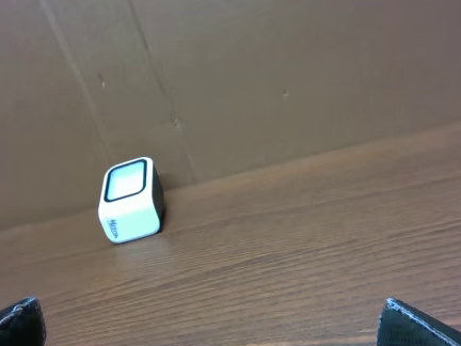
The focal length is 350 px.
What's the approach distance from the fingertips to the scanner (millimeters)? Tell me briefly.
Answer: Still 397 mm.
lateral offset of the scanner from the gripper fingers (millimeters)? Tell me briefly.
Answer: Best guess: 121 mm to the left.
